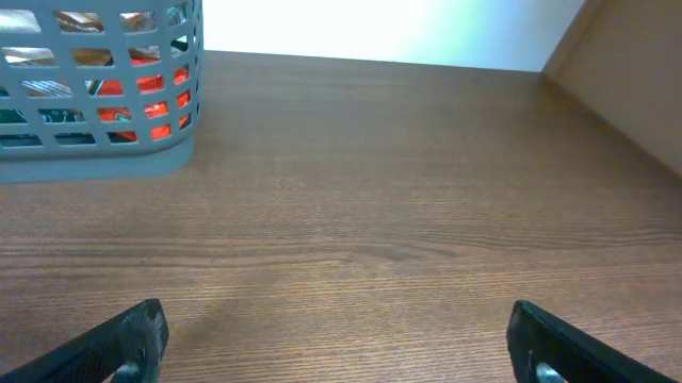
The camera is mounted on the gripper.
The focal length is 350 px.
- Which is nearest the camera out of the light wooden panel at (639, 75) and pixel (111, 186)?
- Pixel (111, 186)
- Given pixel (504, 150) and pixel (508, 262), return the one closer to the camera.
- Pixel (508, 262)
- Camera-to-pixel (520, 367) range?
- 3.5in
